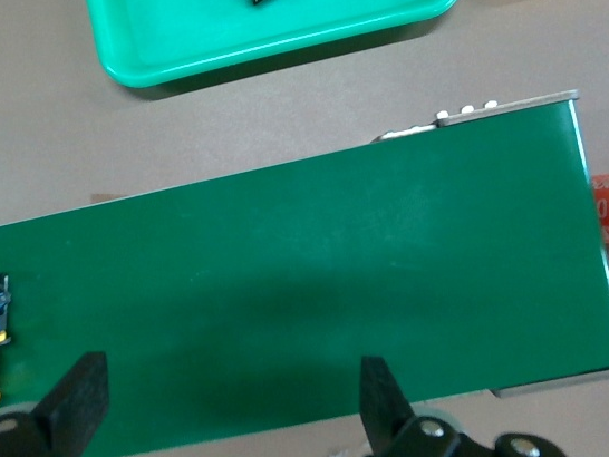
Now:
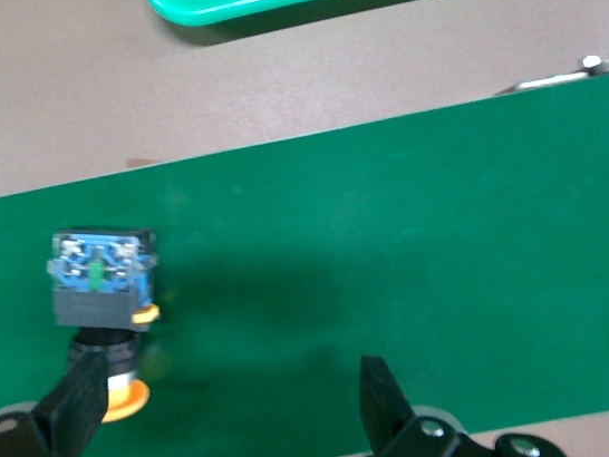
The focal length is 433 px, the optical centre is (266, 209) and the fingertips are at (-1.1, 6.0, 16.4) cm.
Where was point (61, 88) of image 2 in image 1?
[37, 137]
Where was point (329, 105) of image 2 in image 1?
[255, 146]
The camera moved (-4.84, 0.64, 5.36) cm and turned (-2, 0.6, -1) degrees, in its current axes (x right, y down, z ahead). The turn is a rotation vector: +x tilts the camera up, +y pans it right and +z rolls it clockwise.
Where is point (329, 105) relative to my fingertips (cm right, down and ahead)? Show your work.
Match in image 1: (255, 146)
Lens distortion: small
Corrected for the turn = (255, 146) rotated by (2, -0.6, 1) degrees = (252, 130)
Parallax in x = 252 - 329 = -77 px
Pixels from centre = 252 - 266 = -14 px
Depth = (focal length * move right - pixels from centre * move ahead) / parallax = (433 * (-4.84) - (-14) * 5.36) / (-77) = (-2095.72 - (-75.04)) / (-77) = -2020.68 / (-77) = 26.2 cm
Right of the camera = (x - centre x) * depth / focal length = (329 - 266) * 26.2 / 433 = 3.8 cm
Down from the camera = (y - centre y) * depth / focal length = (105 - 209) * 26.2 / 433 = -6.3 cm
Offset = (right, down, depth) - fingertips = (3.8, -6.3, 26.2) - (-1.1, 6.0, 16.4) = (4.9, -12.3, 9.8) cm
Between the fingers? no
